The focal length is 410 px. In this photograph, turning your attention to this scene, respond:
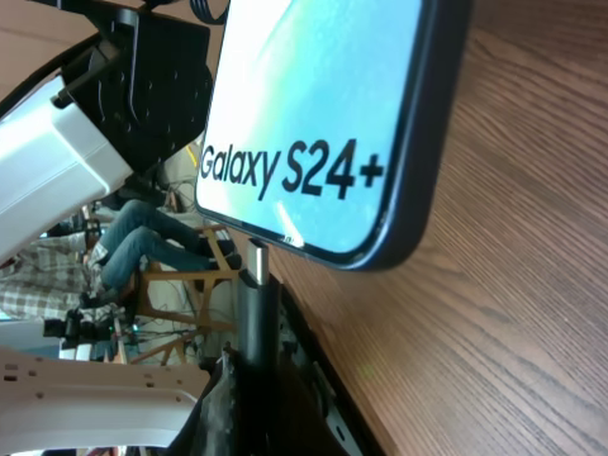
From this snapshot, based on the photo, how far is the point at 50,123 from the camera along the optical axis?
0.184 m

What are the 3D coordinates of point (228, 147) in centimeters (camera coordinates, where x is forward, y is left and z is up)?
(8.8, 1.6, 1.7)

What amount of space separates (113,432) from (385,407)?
0.256 meters

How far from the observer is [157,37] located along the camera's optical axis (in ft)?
0.603

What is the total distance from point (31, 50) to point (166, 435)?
592mm

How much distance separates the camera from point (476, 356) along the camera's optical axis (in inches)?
13.25

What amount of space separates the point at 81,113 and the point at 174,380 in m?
0.240

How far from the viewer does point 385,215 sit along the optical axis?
4.6 centimetres

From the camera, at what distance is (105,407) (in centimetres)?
28.4

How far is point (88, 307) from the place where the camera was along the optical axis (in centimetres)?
165.5

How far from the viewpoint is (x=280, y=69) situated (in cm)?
7.0

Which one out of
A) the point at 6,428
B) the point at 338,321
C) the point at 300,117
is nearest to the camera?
the point at 300,117

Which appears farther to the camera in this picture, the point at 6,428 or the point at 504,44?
the point at 504,44

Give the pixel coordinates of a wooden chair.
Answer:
(177, 285)

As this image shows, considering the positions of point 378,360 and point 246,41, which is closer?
point 246,41

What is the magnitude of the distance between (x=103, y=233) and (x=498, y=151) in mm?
2093

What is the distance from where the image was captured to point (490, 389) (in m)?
0.327

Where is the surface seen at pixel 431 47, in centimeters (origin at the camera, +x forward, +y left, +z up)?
(4.4, -1.3, 1.9)
